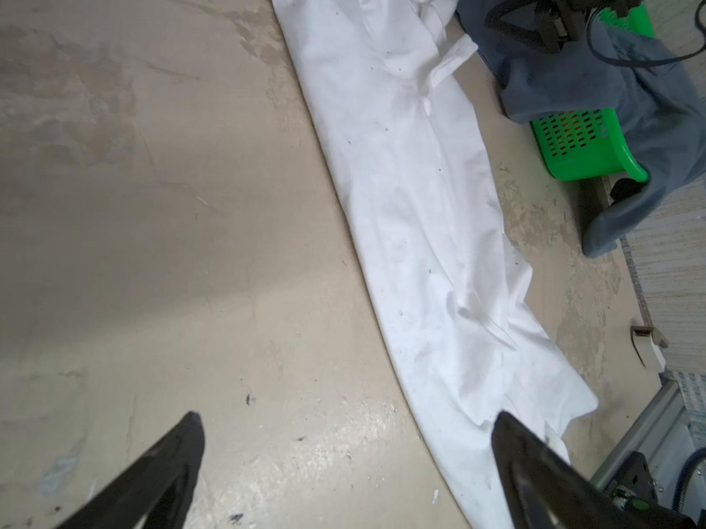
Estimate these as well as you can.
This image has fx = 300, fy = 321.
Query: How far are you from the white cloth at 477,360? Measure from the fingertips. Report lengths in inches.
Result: 9.7
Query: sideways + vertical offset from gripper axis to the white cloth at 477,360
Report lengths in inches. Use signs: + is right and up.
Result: [5.2, -5.3]
